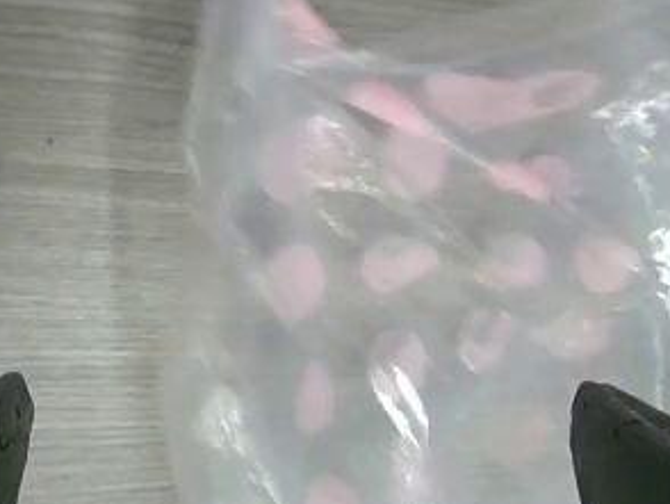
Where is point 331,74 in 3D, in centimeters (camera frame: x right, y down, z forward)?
(-0.1, -5.7, 29.0)

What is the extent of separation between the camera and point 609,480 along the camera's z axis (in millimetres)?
131

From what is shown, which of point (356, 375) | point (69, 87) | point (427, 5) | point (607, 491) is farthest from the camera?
point (356, 375)

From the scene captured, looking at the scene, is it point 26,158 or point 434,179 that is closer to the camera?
point 26,158

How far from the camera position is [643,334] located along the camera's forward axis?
0.358 m

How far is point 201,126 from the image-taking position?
0.924 feet

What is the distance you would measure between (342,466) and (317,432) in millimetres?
19

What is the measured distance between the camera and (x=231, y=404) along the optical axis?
31.2cm

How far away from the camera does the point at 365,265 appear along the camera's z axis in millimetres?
312

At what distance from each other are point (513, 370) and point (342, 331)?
7.4 centimetres

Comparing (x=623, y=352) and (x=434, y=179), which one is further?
(x=623, y=352)

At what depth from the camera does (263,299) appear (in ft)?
0.997

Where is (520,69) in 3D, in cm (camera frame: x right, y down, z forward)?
(6.4, -6.2, 31.0)

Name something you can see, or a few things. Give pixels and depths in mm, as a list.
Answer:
- bag (511, 329): 338 mm

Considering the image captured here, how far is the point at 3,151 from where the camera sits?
265 mm

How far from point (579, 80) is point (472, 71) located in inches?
1.65

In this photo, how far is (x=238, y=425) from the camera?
0.315 meters

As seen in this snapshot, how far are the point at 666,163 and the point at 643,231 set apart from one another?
2.7cm
